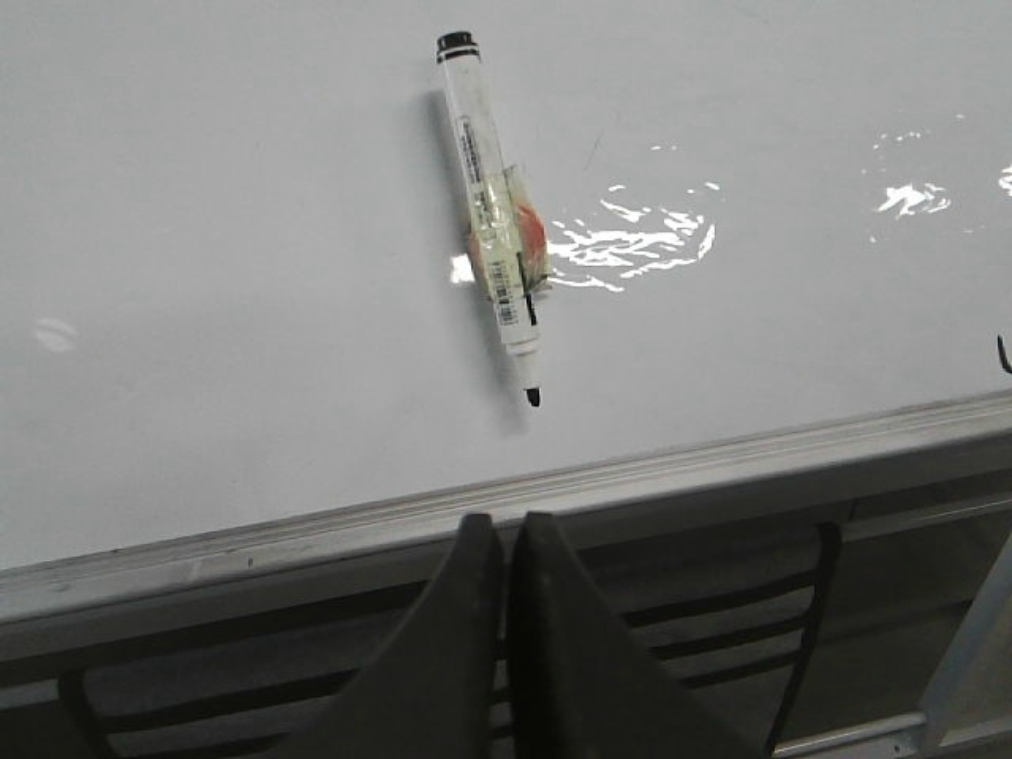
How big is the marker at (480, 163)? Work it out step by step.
True size ≈ 13.8 cm
Endpoints: (450, 33), (536, 406)
Size in pixels = sqrt((536 - 450)^2 + (406 - 33)^2) = 383 px
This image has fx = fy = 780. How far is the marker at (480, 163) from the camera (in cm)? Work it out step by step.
Distance = focal length * true size / size in pixels = 780 * 13.8 / 383 = 28.1 cm
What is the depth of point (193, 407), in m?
0.29
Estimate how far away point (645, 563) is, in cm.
41.1
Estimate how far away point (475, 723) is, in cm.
6.5
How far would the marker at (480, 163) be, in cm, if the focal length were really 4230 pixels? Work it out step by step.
Distance = focal length * true size / size in pixels = 4230 * 13.8 / 383 = 152.4 cm
